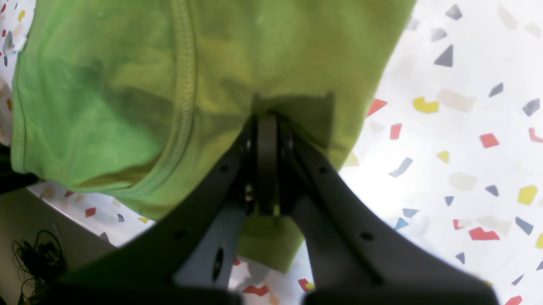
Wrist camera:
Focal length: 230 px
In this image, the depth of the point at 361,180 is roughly 141 mm.
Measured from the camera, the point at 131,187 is 156 mm away.
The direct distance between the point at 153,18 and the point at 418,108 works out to 152 mm.
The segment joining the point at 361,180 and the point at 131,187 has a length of 150 mm.
